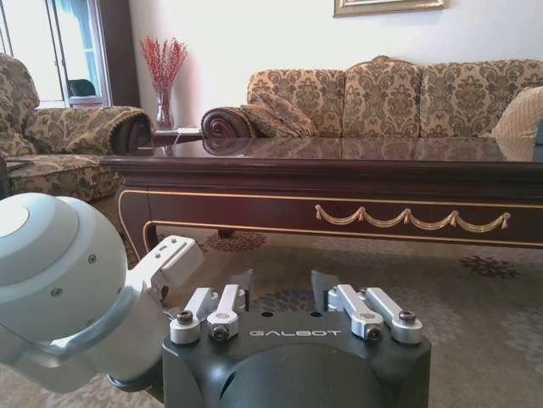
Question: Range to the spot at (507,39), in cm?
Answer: 234.2 cm

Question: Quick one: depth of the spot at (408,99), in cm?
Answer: 232.9 cm

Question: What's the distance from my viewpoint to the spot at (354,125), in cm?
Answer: 241.9 cm

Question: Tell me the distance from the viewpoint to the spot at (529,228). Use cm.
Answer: 76.6 cm

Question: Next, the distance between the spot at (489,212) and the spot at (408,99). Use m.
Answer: 1.795 m

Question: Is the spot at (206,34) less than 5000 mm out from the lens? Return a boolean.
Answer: true

